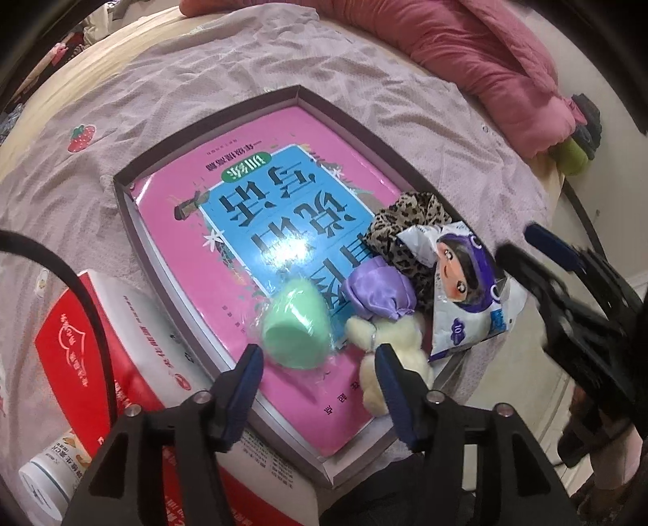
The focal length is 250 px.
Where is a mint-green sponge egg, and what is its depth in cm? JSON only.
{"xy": [297, 325], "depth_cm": 13.4}
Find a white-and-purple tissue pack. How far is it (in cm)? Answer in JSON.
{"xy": [461, 279], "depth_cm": 14.2}
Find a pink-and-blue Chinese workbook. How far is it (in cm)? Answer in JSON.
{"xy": [259, 194], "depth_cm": 19.9}
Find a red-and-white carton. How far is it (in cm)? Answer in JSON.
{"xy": [128, 364], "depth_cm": 8.1}
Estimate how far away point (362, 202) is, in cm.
21.3
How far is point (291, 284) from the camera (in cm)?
15.1
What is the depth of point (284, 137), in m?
0.22
